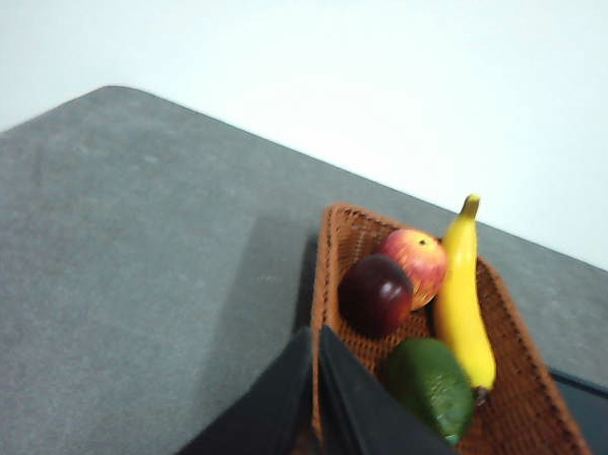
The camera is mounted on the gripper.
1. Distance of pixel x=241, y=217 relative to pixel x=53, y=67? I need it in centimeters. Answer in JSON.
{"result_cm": 43}
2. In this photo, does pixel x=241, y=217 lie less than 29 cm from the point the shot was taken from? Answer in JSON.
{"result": false}
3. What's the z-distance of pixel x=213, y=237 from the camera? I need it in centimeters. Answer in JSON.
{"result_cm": 46}
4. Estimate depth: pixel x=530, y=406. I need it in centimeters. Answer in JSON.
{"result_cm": 35}
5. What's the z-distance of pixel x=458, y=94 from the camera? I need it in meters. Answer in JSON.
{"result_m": 0.70}
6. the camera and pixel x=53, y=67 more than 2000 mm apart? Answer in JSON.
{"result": false}
